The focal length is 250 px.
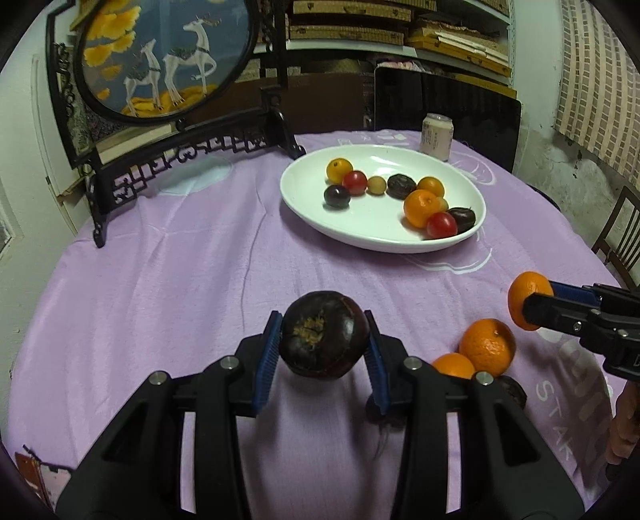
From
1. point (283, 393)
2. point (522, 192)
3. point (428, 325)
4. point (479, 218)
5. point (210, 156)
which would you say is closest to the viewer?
point (283, 393)

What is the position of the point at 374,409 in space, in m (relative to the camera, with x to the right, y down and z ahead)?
(0.035, 0.098, 0.129)

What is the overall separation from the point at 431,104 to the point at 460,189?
0.916m

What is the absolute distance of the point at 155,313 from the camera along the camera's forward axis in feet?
0.596

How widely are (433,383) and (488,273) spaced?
20.1cm

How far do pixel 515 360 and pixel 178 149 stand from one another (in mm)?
516

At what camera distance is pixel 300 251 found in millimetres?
239

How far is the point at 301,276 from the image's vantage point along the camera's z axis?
21.5cm

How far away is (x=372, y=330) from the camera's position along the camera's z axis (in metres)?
0.101

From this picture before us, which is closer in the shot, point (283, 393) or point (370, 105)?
point (283, 393)

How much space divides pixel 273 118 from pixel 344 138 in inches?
7.11

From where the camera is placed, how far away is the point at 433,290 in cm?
19.8

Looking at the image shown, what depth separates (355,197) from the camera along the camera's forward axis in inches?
11.90

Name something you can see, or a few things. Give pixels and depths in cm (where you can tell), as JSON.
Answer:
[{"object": "black carved stand", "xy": [180, 148], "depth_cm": 33.9}, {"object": "purple cloth", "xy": [180, 280], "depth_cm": 21.1}, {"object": "dark purple mangosteen", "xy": [323, 338], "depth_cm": 9.5}, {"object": "white plate", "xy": [316, 216]}, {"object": "drink can", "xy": [436, 136], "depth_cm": 39.6}, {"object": "dark chair", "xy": [627, 237]}]

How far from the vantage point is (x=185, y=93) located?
0.926 feet

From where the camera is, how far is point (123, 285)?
205 millimetres

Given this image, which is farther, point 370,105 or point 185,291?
point 370,105

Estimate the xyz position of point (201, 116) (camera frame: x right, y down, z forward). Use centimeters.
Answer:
(-53.3, -62.3, 89.1)
